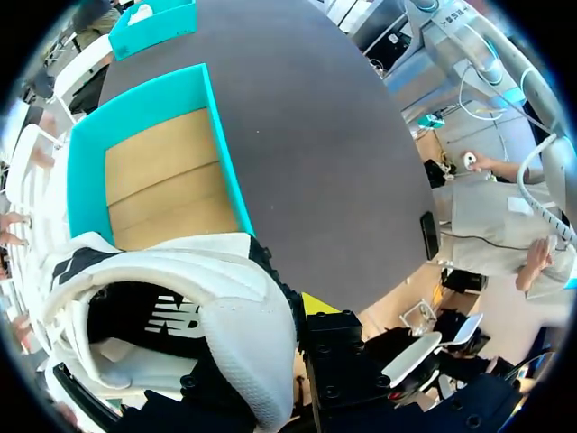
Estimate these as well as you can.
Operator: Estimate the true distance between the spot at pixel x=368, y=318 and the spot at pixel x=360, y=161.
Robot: 138.1 centimeters
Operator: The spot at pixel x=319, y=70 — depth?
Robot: 45.0 centimeters
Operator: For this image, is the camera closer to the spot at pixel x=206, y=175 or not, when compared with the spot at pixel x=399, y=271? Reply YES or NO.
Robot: YES
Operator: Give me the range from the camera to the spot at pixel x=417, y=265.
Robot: 50.4 centimeters
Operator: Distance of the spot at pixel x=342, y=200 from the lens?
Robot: 43.2 centimeters
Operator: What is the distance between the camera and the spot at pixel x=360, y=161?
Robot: 45.6 centimeters
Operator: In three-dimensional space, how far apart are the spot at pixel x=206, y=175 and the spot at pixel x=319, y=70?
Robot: 46.9 centimeters
